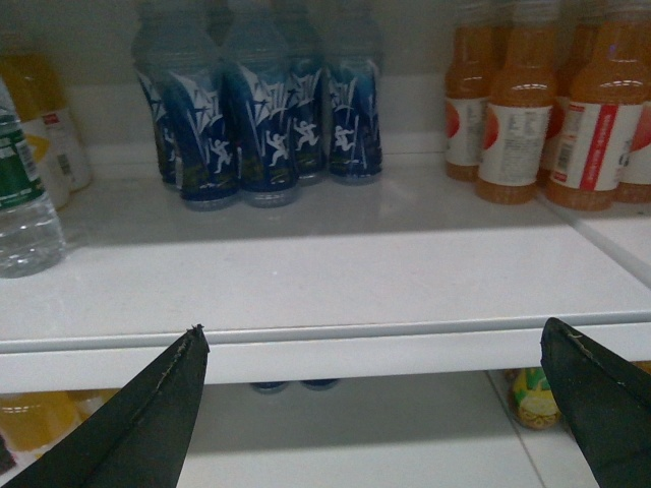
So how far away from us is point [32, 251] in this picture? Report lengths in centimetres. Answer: 34.2
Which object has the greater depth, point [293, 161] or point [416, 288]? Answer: point [293, 161]
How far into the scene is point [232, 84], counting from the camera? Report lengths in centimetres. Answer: 40.4
